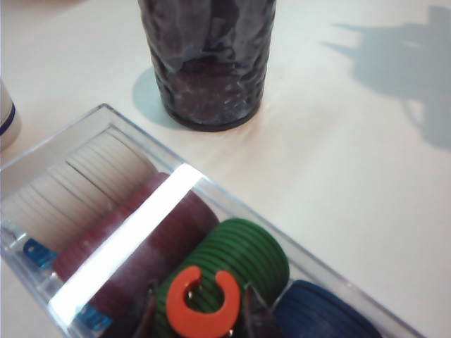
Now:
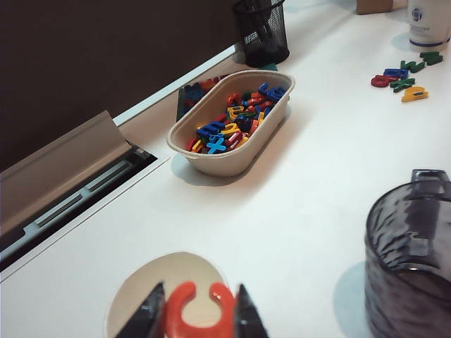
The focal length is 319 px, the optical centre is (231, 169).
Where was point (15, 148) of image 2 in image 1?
out of view
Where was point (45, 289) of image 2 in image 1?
out of view
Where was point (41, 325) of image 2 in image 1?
out of view
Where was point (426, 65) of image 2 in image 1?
out of view
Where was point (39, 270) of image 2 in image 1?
out of view
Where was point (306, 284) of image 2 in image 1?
[110, 74]
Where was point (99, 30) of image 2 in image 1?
out of view
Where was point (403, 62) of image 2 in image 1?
out of view
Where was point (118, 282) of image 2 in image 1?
out of view
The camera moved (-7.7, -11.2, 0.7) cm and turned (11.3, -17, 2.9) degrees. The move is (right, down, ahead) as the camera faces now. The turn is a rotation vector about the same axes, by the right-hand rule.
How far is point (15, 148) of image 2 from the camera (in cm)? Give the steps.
Match in image 1: out of view, so can't triangulate
Estimated depth ~ 43.0 cm
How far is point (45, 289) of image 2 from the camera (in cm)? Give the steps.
Match in image 1: out of view, so can't triangulate
Estimated depth ~ 31.8 cm
